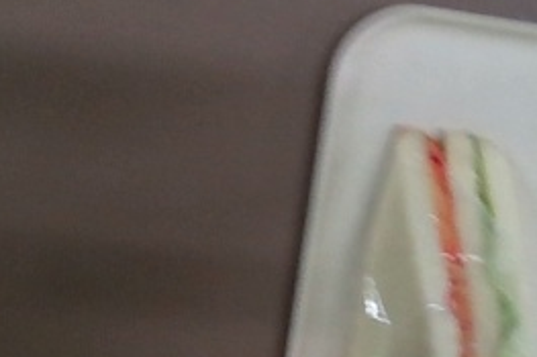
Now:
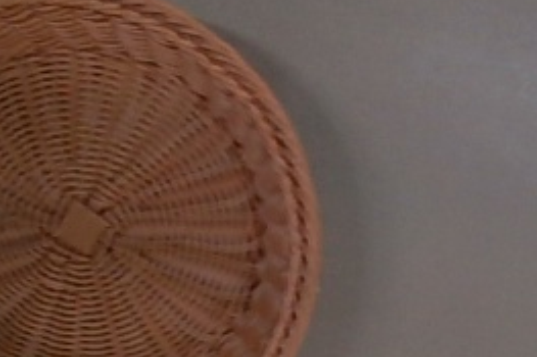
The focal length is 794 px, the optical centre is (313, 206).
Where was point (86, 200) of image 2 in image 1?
out of view
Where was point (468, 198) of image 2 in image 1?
out of view
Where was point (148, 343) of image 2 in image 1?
out of view
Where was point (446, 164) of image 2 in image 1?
out of view
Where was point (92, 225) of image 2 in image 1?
out of view
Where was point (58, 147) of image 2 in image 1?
out of view
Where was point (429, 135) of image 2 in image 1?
out of view
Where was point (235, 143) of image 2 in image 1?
out of view
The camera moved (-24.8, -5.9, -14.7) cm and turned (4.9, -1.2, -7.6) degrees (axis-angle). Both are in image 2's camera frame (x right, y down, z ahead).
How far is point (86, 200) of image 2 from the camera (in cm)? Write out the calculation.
In image 1: out of view, so can't triangulate
Depth by eye ≈ 48.7 cm
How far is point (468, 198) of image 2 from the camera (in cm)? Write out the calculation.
In image 1: out of view, so can't triangulate
Depth by eye ≈ 49.1 cm
